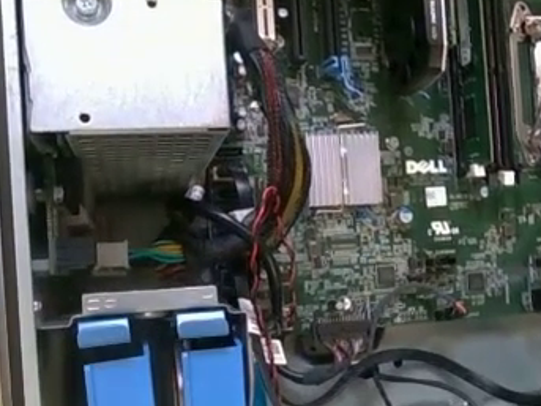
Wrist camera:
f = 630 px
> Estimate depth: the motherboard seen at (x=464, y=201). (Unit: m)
Around 0.382 meters
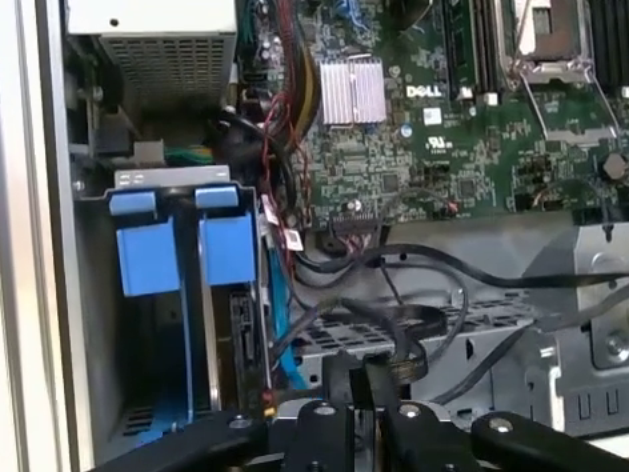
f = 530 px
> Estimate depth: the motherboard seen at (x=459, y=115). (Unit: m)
Around 0.379 meters
